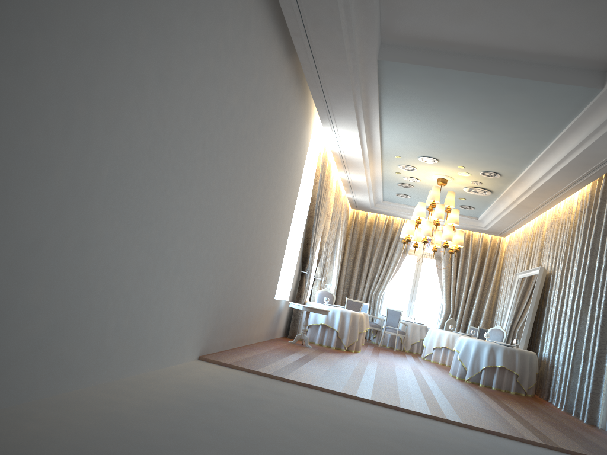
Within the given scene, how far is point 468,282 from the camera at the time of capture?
16.5 metres

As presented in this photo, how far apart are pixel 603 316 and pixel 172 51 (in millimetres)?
7413

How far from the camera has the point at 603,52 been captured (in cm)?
631

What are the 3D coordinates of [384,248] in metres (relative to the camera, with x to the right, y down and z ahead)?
(2.64, 0.69, 17.13)

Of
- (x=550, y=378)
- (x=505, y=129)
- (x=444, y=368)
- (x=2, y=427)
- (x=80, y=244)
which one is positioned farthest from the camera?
(x=444, y=368)

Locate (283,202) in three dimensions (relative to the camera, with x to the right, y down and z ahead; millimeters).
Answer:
(-333, -423, 8828)

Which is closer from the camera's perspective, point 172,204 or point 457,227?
point 172,204

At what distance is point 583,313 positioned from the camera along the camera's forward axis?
29.3 ft

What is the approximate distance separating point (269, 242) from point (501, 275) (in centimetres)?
1065

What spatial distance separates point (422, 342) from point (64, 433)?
13.4 meters

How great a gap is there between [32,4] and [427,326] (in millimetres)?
15860

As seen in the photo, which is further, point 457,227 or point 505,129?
point 457,227

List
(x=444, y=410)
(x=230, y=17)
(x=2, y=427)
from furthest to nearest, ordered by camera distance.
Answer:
(x=444, y=410) → (x=230, y=17) → (x=2, y=427)

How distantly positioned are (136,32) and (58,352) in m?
2.21

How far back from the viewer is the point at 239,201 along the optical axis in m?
6.53

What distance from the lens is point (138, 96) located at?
3797 millimetres

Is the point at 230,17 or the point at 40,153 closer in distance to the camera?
the point at 40,153

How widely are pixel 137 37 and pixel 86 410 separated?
2.51 m

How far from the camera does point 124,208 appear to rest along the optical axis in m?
3.90

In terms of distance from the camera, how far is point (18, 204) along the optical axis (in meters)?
2.84

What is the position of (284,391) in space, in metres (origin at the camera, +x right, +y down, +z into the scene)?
(-0.19, 1.68, 5.40)

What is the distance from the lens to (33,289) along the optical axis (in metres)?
3.09

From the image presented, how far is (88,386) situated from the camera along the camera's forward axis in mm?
3884
